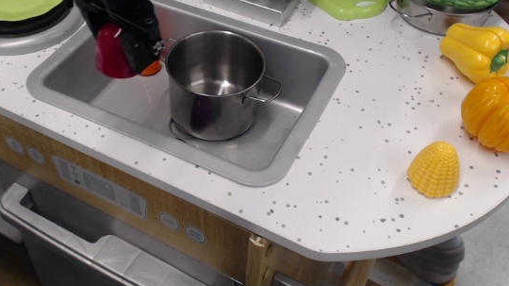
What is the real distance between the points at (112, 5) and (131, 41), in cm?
3.0
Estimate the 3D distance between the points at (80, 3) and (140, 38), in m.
0.064
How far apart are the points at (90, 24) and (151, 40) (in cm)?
7.4
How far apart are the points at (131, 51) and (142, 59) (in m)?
0.027
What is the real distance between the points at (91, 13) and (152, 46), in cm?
7.3
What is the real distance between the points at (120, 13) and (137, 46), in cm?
2.9
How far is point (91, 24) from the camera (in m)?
0.479
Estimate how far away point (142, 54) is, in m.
0.468
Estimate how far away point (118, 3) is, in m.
0.431
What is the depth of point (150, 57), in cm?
47.8
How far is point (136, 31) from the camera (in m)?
0.435
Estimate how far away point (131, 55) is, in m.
0.453
